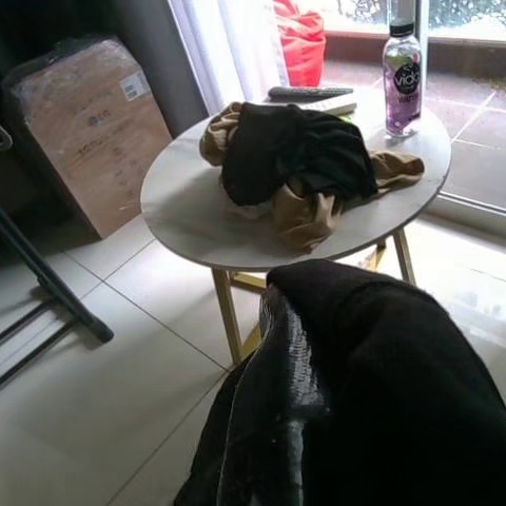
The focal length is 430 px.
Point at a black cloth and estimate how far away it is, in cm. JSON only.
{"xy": [280, 142], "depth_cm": 61.3}
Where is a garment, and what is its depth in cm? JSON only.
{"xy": [311, 199], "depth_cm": 59.7}
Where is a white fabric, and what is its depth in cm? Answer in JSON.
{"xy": [231, 36], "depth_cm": 123.3}
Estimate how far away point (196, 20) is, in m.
1.25
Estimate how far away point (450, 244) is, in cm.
113.9
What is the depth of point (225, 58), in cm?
131.0
